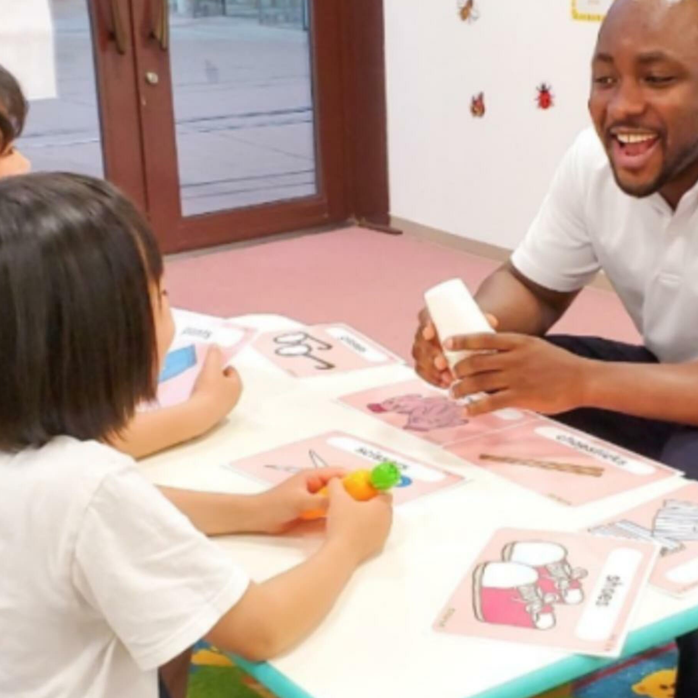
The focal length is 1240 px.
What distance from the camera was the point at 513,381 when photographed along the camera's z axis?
1465 millimetres

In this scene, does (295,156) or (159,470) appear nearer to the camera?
(159,470)

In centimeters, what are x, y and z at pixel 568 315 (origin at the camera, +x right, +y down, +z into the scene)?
(65, -10, 368)

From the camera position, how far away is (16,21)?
156 inches

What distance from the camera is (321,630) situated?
1.03 m

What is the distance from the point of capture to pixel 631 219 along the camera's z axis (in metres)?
1.86

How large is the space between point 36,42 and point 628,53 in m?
2.76

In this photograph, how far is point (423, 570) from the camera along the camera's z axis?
43.9 inches

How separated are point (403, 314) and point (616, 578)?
268 cm

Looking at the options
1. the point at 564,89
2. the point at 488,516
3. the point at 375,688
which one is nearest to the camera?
the point at 375,688

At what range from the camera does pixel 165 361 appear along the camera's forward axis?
162 cm

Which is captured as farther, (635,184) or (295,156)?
(295,156)

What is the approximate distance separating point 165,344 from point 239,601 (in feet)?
0.90

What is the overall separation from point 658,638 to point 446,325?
53 cm

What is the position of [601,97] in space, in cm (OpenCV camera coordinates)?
(36, -36, 178)

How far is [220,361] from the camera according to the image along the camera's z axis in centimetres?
158

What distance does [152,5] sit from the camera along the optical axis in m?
4.16

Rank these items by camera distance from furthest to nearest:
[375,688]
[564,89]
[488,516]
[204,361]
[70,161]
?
[70,161], [564,89], [204,361], [488,516], [375,688]

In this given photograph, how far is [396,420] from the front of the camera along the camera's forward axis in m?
1.49

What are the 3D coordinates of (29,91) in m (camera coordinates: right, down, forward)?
(-1.05, -0.84, 4.05)

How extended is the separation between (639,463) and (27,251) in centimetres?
71

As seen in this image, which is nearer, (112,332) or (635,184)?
(112,332)

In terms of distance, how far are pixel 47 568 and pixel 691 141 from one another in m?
1.15
